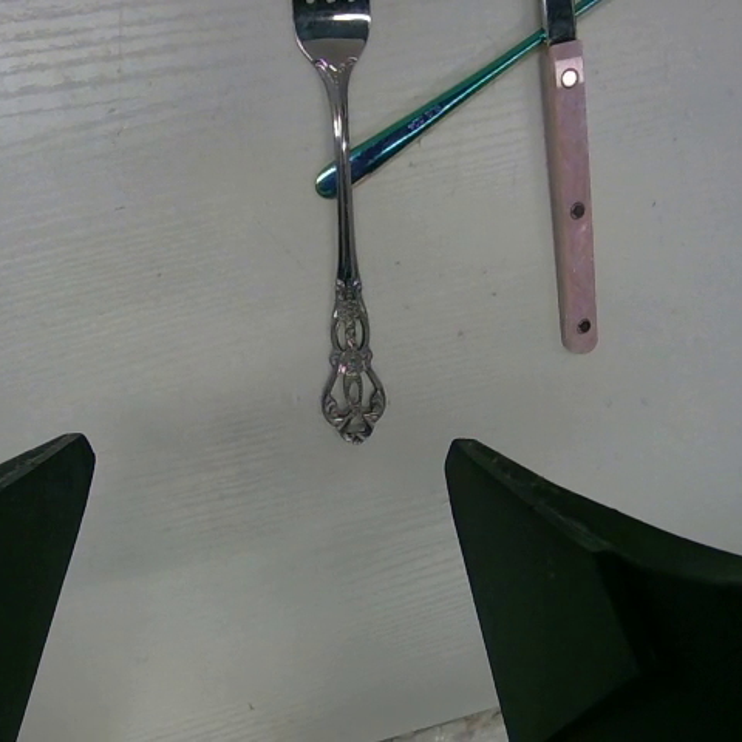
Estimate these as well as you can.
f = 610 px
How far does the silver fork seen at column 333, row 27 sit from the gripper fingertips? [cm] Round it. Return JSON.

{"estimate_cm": 15}

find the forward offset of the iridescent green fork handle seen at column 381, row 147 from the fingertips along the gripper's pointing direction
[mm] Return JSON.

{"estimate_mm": 117}

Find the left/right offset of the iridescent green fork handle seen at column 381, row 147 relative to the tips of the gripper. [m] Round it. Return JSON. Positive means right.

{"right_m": 0.04}

